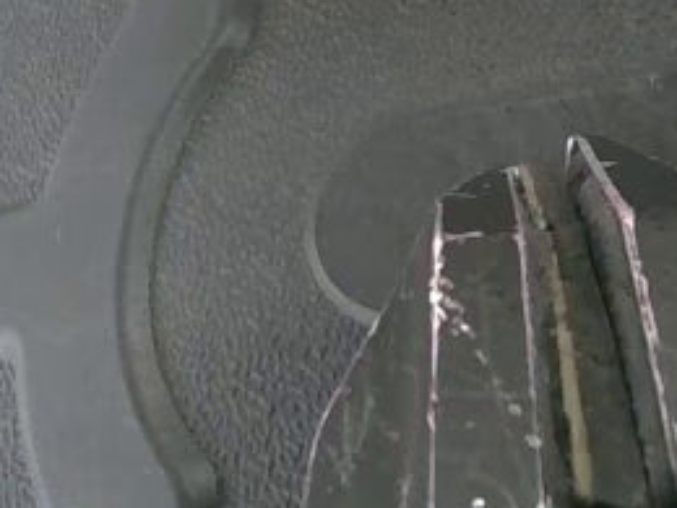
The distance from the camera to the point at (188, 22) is six inches.
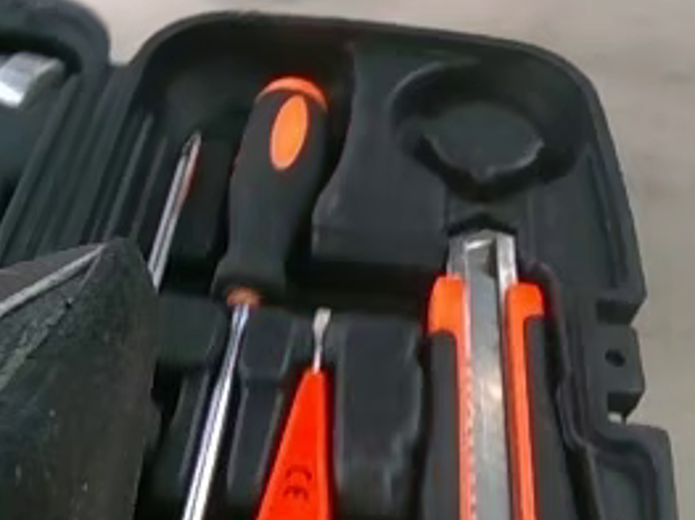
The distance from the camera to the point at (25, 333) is three inches.
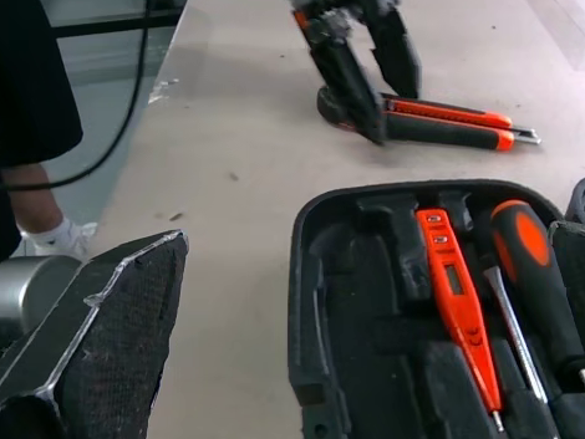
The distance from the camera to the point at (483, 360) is eight inches.
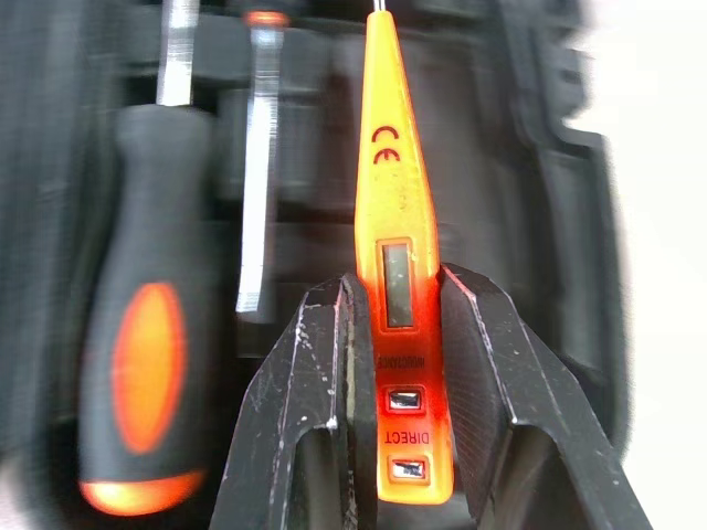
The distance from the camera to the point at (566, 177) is five inches.
